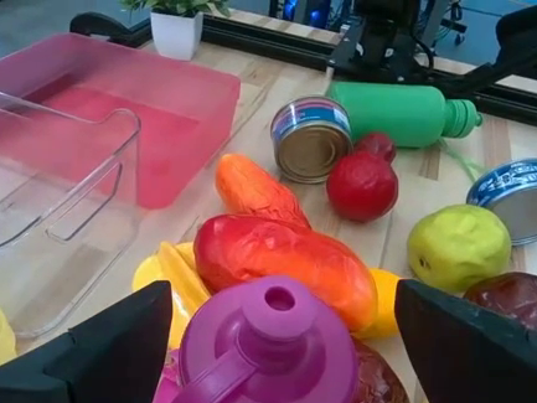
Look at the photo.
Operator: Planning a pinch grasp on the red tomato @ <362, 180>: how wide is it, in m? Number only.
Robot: 0.065
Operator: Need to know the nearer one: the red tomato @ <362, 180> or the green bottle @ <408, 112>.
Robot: red tomato
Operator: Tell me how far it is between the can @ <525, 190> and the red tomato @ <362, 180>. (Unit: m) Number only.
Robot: 0.137
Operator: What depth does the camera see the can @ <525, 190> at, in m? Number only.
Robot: 0.344
